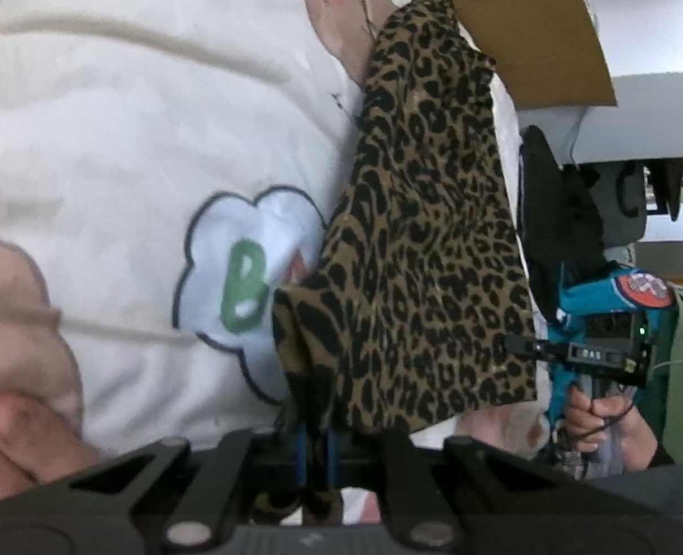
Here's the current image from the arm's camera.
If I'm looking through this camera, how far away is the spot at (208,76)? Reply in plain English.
It's roughly 18.6 centimetres from the lens.

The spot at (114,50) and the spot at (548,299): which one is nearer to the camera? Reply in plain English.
The spot at (114,50) is closest.

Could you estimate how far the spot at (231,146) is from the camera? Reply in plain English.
19.6 centimetres.

